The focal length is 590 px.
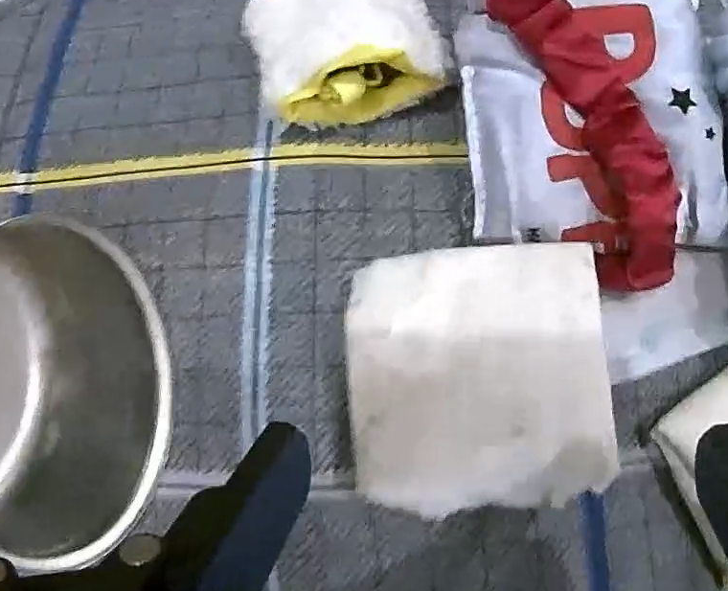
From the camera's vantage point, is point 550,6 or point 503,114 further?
point 503,114

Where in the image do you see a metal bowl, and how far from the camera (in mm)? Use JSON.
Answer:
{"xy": [33, 390], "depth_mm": 149}

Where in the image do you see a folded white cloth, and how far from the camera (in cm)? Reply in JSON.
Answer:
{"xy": [478, 371], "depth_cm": 15.3}

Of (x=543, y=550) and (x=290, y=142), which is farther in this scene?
(x=290, y=142)

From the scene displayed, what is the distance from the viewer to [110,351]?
0.571ft

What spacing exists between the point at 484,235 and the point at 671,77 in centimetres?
7.8

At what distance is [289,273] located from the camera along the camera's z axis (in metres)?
0.194

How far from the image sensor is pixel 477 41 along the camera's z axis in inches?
6.69

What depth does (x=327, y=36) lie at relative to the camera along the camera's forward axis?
0.553 feet

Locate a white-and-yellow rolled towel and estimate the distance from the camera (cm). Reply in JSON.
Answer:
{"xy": [344, 40], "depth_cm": 16.7}

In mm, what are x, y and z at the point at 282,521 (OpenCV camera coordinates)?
(-16, 40, 101)

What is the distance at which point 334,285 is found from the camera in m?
0.191

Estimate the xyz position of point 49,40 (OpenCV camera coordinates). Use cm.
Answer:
(-15.3, -11.1, 22.6)

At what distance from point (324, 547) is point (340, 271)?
8.8cm

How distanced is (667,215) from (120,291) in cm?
17.7

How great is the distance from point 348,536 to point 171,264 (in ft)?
0.349

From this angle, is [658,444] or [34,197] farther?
[34,197]

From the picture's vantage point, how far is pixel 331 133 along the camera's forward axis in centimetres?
20.6

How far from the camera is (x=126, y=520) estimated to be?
0.576 feet

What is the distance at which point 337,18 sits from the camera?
169mm
